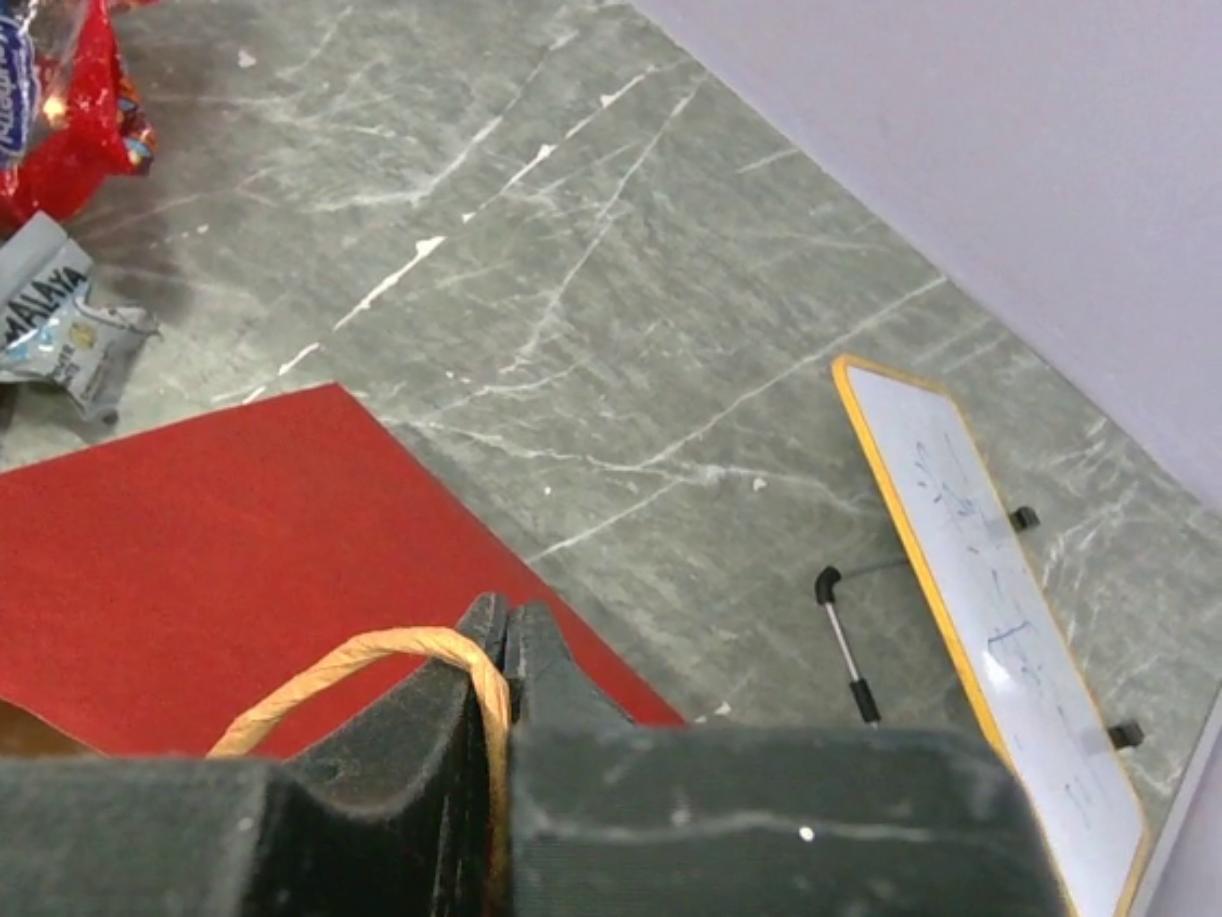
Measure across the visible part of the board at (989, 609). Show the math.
Physical span ≈ 29.9 cm
Endpoints: (878, 366), (1125, 906)
Span in the image = √((1125 − 878)² + (906 − 366)²) = 594 px
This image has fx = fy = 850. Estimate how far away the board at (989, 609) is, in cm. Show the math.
Distance = focal length × physical span ÷ span in the image = 850 × 29.9 ÷ 594 = 42.8 cm
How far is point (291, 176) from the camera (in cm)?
54.0
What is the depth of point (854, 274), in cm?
62.6
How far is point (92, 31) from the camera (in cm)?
42.4
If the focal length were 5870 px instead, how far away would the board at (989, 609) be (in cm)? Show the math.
Distance = focal length × physical span ÷ span in the image = 5870 × 29.9 ÷ 594 = 295.5 cm
